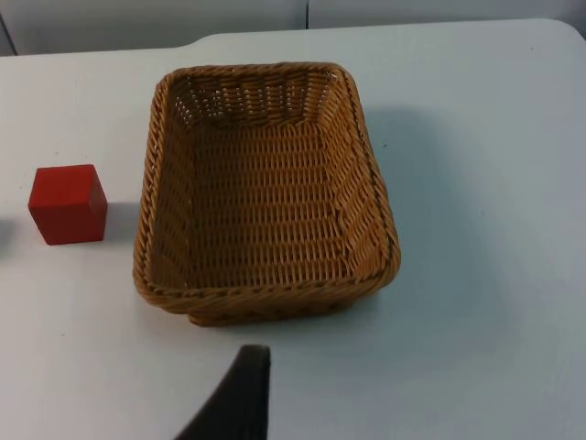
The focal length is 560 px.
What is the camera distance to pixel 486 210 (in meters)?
0.540

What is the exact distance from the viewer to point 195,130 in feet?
1.976

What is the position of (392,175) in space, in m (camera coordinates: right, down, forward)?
(0.103, -0.062, 0.574)

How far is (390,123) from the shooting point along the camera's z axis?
630mm

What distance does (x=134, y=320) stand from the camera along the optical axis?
460 millimetres

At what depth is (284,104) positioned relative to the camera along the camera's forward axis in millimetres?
599

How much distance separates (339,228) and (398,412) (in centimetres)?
17.7

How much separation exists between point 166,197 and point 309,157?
0.577 feet

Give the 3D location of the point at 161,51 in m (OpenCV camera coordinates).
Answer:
(-0.169, -0.239, 0.728)

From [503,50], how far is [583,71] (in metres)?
0.100

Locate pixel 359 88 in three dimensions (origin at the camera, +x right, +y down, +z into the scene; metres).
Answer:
(0.081, -0.178, 0.674)

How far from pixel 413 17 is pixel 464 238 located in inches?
16.70

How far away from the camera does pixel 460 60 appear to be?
0.714 m

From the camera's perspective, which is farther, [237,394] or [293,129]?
[293,129]

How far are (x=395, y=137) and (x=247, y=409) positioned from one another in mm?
557

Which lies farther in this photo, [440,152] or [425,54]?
[425,54]

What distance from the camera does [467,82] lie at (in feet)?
2.232

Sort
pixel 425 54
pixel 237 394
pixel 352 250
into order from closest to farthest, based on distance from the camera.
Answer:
1. pixel 237 394
2. pixel 352 250
3. pixel 425 54

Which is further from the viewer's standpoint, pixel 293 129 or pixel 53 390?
pixel 293 129

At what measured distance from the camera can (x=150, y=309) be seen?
18.37 inches

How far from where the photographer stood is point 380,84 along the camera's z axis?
679mm

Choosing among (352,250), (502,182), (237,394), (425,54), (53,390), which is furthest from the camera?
(425,54)

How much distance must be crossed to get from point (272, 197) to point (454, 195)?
18.0 cm
